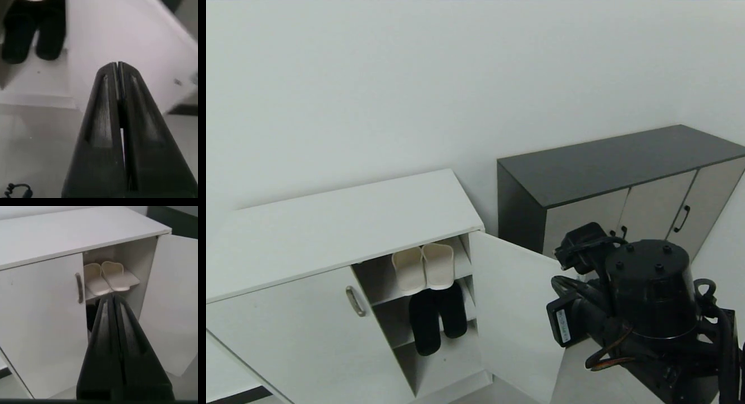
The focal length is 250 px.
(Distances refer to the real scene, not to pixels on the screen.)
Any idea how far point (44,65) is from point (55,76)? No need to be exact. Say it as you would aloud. sixty-one millimetres
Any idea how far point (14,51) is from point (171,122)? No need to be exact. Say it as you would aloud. seven hundred fifty-seven millimetres
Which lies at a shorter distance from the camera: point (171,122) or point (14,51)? point (14,51)
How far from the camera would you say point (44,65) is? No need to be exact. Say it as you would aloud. nine hundred seventy-six millimetres
